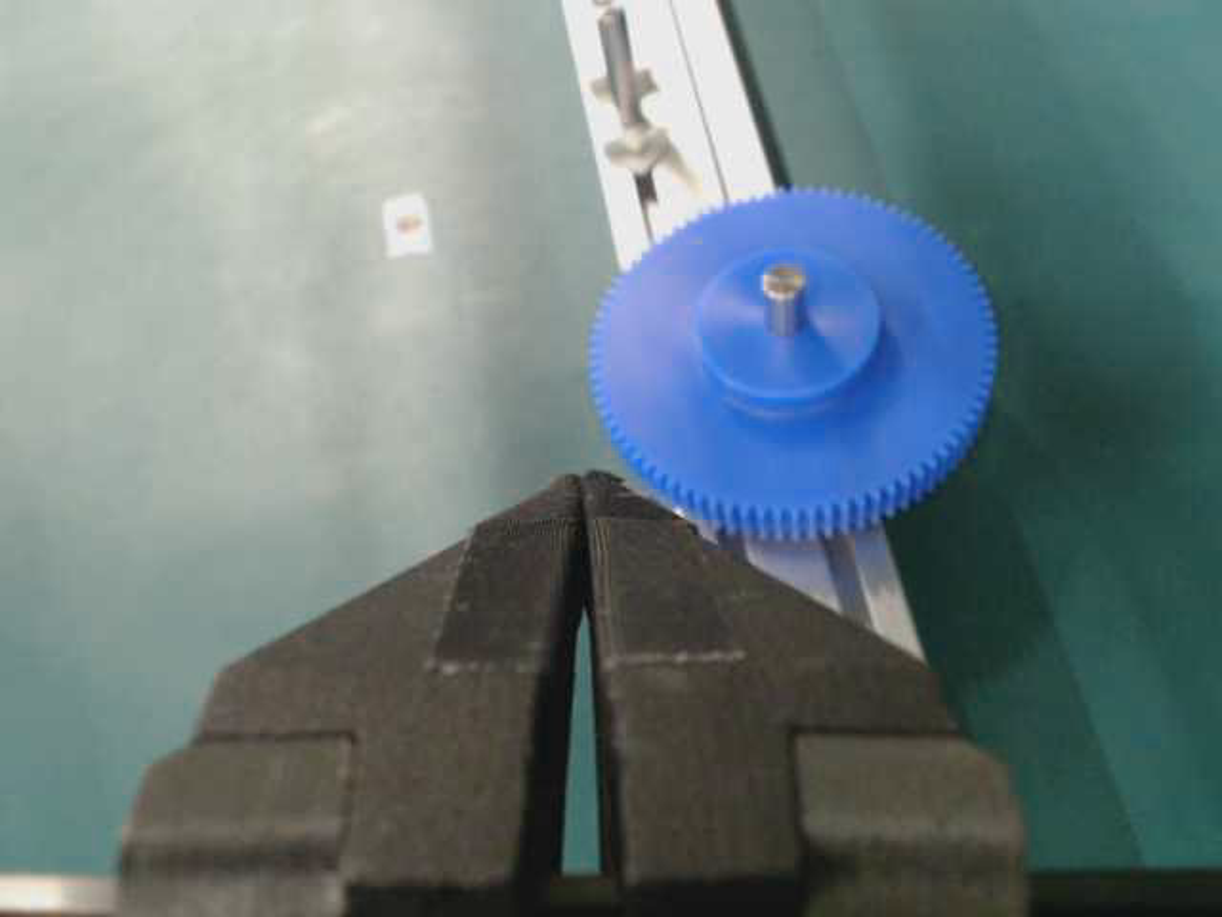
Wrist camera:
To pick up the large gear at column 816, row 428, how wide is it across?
11.9 cm
